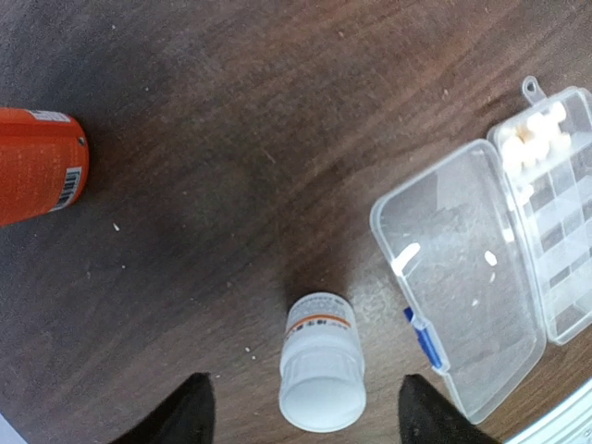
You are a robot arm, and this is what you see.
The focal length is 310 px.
> For an arm entering from the left edge of the camera's view, which of the small white bottle near 321,367 or the orange bottle near 43,145 is first in line?
1) the orange bottle
2) the small white bottle
1
> If y counts upward from the bottom of the image, does min(y of the small white bottle near 321,367, y of the orange bottle near 43,145) equal the y of the small white bottle near 321,367?
1) no
2) yes
2
> Should a person facing the camera turn left to look at the pill box near 484,238?
1) no
2) yes
2
> Would the left arm have the shorter reach to the orange bottle near 43,145, if arms stood at the photo's left and right edges?
1) no
2) yes
2
> Moving sideways, through which edge could the pill box near 484,238 leave the frame after the shorter trip: right or left?
1) right
2) left
1
